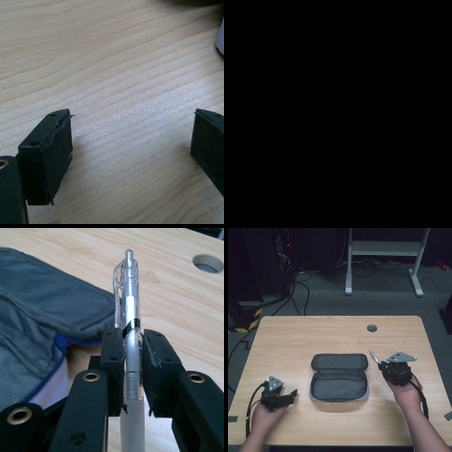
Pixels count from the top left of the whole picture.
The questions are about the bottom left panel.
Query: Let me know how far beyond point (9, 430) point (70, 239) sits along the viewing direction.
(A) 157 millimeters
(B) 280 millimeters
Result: (B) 280 millimeters
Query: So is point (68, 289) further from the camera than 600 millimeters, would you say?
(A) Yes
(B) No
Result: (B) No
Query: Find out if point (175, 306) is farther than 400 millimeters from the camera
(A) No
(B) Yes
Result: (A) No
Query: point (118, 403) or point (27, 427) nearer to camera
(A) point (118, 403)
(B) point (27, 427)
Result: (B) point (27, 427)
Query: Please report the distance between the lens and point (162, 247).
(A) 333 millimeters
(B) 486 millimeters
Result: (A) 333 millimeters
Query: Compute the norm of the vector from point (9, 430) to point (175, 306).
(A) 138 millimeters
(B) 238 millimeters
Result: (B) 238 millimeters
